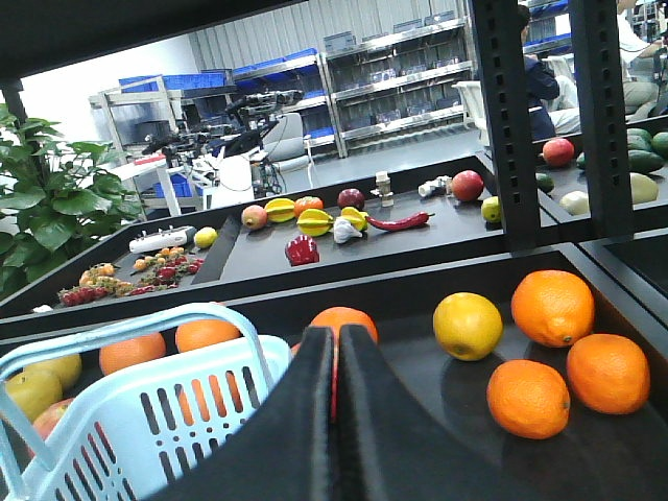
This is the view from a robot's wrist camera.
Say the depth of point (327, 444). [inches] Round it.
Point (327, 444) is at a depth of 3 inches.

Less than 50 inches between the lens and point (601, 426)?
yep

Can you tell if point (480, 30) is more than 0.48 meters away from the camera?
yep

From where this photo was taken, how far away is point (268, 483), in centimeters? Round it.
Point (268, 483) has a depth from the camera of 6 centimeters.

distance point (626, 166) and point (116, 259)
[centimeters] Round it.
The direct distance between point (626, 166) and point (116, 259) works out to 140 centimeters.

